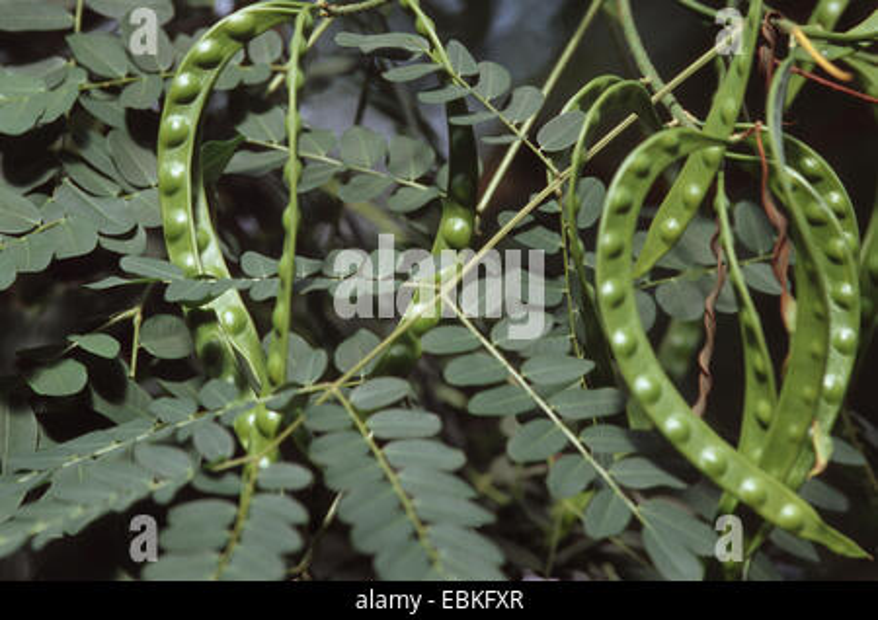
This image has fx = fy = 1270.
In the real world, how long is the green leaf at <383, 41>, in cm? 3.6 cm
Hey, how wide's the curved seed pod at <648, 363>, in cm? 1.2 cm
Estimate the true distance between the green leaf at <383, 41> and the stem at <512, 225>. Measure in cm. 9.3 cm
